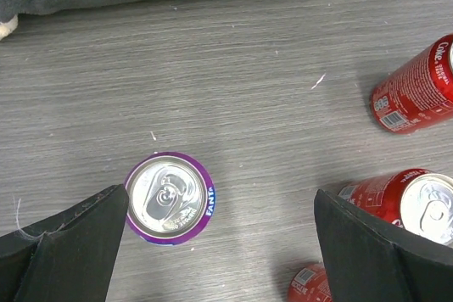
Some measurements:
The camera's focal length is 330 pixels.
Question: Estimate how far the upright purple soda can at <170, 198> sits to the left or right of the gripper tips. Give it in centimeters. Round it. Tell me briefly.
Answer: Should be 3 cm left.

Question: Range to the upright purple soda can at <170, 198> (centimeters)? Round it. Tell me briefly.
Answer: 22 cm, roughly.

